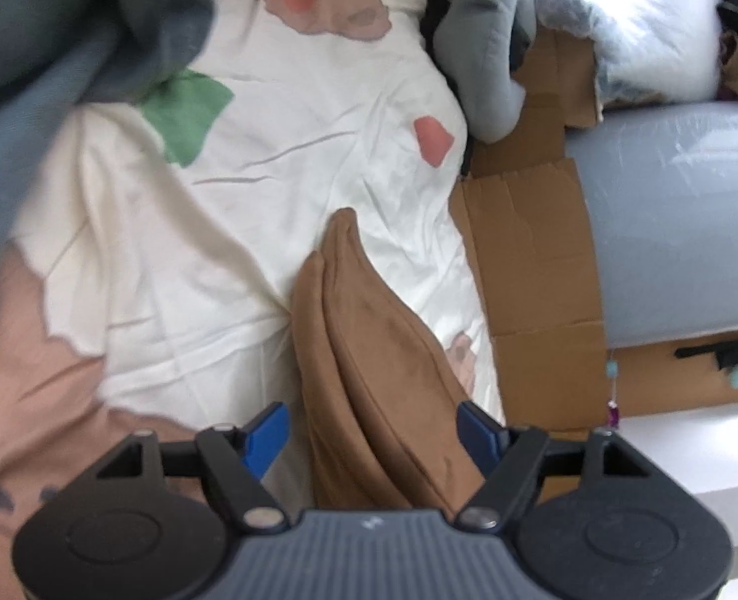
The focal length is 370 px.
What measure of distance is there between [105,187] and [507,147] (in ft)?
2.067

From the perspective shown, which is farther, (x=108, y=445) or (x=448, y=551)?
(x=108, y=445)

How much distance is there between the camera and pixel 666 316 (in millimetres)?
554

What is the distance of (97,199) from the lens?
125mm

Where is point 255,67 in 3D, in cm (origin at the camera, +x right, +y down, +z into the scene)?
(-7.9, -16.3, 20.9)

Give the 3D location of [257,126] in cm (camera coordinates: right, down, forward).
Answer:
(-7.3, -11.4, 21.3)

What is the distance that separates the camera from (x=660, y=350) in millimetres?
753

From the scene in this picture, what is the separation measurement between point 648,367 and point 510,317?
532 millimetres

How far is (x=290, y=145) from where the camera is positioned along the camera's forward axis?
23.9 centimetres

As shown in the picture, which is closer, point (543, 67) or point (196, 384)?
point (196, 384)

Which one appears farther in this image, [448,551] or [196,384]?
[196,384]

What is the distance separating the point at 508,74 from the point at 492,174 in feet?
0.864

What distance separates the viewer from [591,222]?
1.896ft

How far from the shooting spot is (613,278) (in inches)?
23.15

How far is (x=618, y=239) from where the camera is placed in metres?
0.562

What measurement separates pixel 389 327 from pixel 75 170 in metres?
0.264

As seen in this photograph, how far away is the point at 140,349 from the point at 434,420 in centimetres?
31.1

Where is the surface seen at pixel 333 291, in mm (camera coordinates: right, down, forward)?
(-24, -6, 247)

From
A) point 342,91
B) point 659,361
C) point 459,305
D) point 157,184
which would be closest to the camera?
point 157,184

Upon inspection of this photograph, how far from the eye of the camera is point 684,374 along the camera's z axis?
2.364ft

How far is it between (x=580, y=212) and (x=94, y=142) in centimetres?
66.7

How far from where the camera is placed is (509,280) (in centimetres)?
65.4

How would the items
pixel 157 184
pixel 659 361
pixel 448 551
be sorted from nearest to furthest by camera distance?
pixel 448 551 < pixel 157 184 < pixel 659 361
